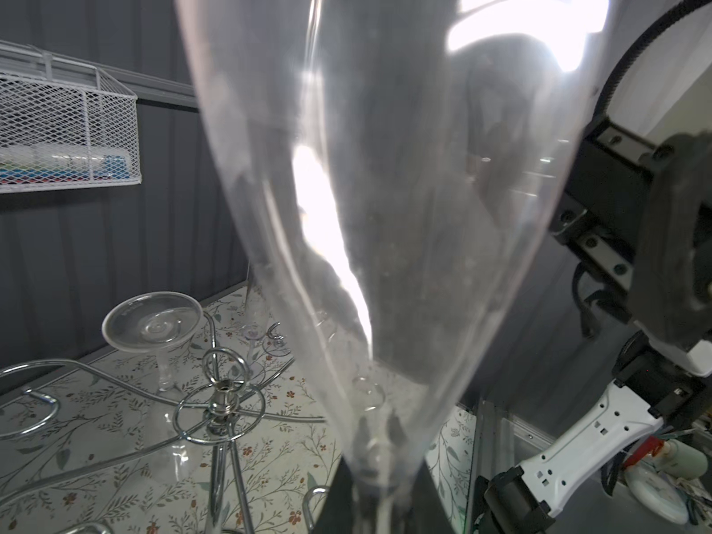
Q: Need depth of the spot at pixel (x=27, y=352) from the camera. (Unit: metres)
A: 0.539
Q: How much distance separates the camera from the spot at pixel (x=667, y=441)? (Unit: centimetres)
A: 65.3
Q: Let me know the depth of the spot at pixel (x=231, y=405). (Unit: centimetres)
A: 21.7
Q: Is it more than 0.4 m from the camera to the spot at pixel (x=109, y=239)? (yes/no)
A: Yes
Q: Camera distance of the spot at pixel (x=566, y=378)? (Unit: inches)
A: 25.6
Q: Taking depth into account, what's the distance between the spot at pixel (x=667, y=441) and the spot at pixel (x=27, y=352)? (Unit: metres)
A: 1.315
